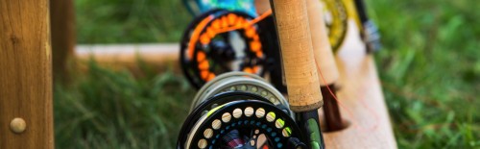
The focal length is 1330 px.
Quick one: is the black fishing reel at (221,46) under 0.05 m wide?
no

